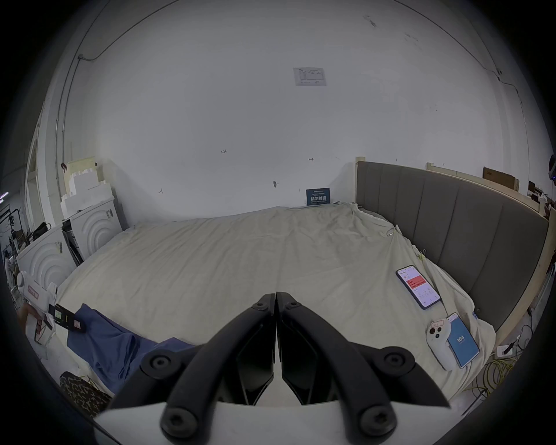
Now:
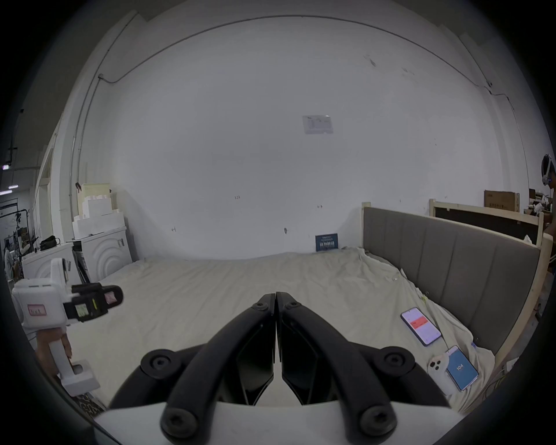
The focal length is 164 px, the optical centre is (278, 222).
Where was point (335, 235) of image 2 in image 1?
[327, 189]
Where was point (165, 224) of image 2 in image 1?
[151, 187]
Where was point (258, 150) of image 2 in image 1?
[245, 102]
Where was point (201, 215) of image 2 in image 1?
[187, 173]
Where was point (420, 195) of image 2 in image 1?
[417, 158]
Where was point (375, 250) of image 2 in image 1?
[369, 205]
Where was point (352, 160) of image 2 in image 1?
[346, 113]
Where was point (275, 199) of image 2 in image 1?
[264, 151]
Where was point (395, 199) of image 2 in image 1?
[391, 157]
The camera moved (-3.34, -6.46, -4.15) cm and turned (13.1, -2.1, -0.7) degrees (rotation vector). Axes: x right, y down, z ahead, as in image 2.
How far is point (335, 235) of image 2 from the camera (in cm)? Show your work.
Same point in image 1: (327, 189)
Lens distortion: small
With the camera's turn undone = (327, 189) rotated by (-13.1, 2.1, 0.7) degrees = (333, 227)
Disparity in y = 227 - 235 = -8 px, too small to triangulate
Depth by eye ≈ 122.7 cm
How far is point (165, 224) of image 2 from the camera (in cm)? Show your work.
Same point in image 1: (151, 187)
Lens distortion: too large to triangulate
Depth by eye ≈ 127.8 cm
